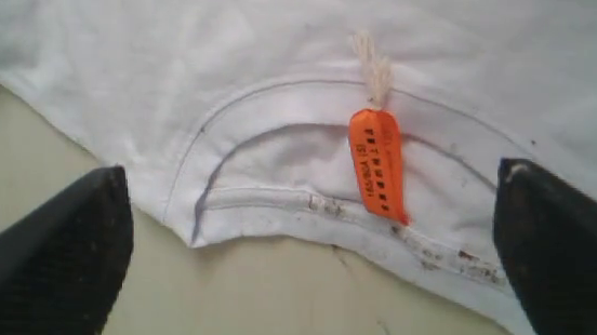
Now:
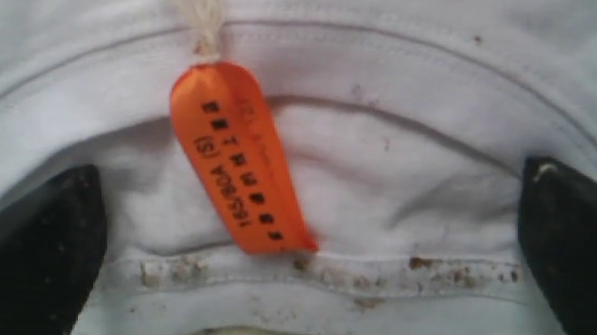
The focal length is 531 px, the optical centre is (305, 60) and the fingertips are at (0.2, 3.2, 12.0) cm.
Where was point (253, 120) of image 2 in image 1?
[390, 143]
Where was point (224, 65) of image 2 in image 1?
[382, 113]
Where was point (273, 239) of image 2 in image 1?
[383, 209]
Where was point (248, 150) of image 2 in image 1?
[382, 158]
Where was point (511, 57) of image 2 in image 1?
[551, 159]
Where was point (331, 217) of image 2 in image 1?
[420, 210]
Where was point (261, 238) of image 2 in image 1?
[377, 206]
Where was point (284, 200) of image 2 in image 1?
[395, 191]
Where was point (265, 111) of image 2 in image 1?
[398, 140]
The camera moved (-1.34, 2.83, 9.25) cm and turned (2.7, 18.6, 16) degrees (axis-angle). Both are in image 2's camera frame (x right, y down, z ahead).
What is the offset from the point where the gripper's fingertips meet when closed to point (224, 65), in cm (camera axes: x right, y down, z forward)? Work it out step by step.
In image 1: (382, 113)
Lens distortion: small
Corrected for the turn = (382, 113) rotated by (-2.7, -18.6, -16) degrees = (226, 139)
Shift in y = 139 - 65 = 74 px
Pixels from centre = 139 - 60 = 79 px
Depth = (focal length * move down - pixels from centre * move ahead) / shift = (531 * 2.83 - 79 * 9.25) / 74 = (1502.73 - 730.75) / 74 = 771.98 / 74 = 10.4 cm
Right of the camera = (x - centre x) * depth / focal length = (224 - 305) * 10.4 / 531 = -1.6 cm
Down from the camera = (y - centre y) * depth / focal length = (65 - 60) * 10.4 / 531 = 0.1 cm
From the fingertips = (right, down, depth) - fingertips = (-1.6, 0.1, 10.4) - (0.2, 3.2, 12.0) = (-1.8, -3.1, -1.6) cm
If I closed now, would that point be between the fingertips? no
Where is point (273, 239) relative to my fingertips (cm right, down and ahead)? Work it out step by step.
In image 1: (383, 209)
Lens distortion: small
Corrected for the turn = (383, 209) rotated by (-2.7, -18.6, -16) degrees = (253, 232)
Shift in x = 253 - 273 = -20 px
Pixels from centre = 253 - 305 = -52 px
Depth = (focal length * move right - pixels from centre * move ahead) / shift = (531 * (-1.34) - (-52) * 9.25) / (-20) = (-711.54 - (-481)) / (-20) = -230.54 / (-20) = 11.5 cm
Right of the camera = (x - centre x) * depth / focal length = (273 - 305) * 11.5 / 531 = -0.7 cm
Down from the camera = (y - centre y) * depth / focal length = (239 - 60) * 11.5 / 531 = 3.9 cm
From the fingertips = (right, down, depth) - fingertips = (-0.7, 3.9, 11.5) - (0.2, 3.2, 12.0) = (-0.9, 0.7, -0.5) cm
If I closed now, would that point be between the fingertips? yes
